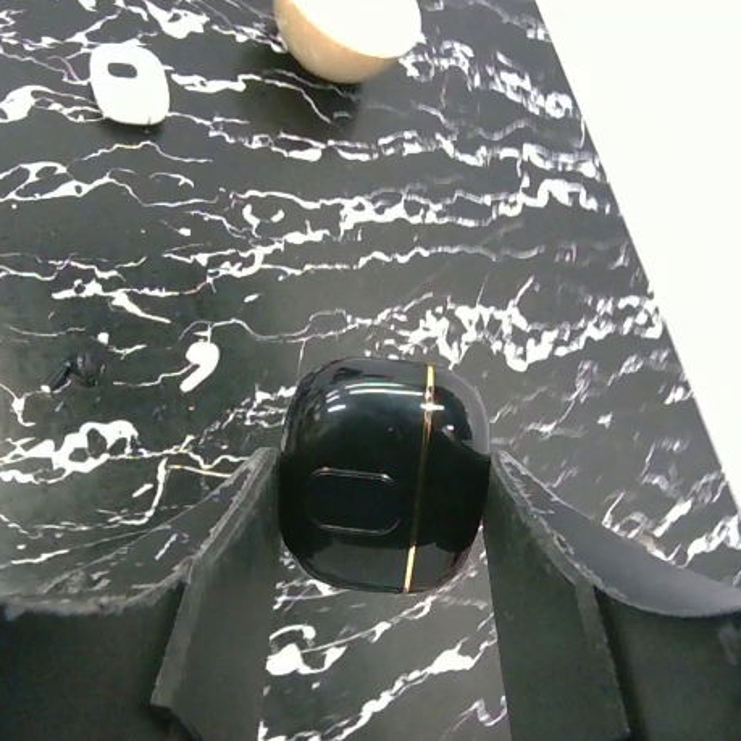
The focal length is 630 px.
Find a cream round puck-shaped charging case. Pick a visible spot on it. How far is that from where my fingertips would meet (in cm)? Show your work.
Where the fingertips would meet: pixel (383, 462), depth ≈ 14.9 cm
Cream round puck-shaped charging case: pixel (344, 18), depth ≈ 45.3 cm
Ahead = object depth - fingertip depth = 45.3 - 14.9 = 30.4 cm
Right of the fingertips ≈ -3.1 cm
Down from the fingertips ≈ -28.0 cm
Total distance = √(ahead² + right² + down²) = √(30.4² + (-3.1)² + (-28.0)²) = 41.4 cm
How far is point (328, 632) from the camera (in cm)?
37.0
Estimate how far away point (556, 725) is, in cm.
7.9
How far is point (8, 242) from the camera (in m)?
0.355
